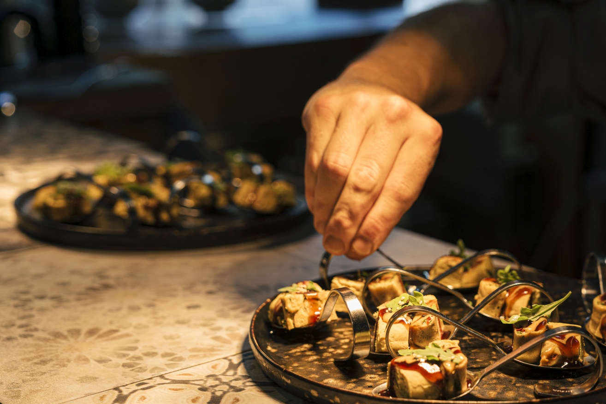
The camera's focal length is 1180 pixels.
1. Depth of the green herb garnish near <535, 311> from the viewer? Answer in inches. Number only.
32.5
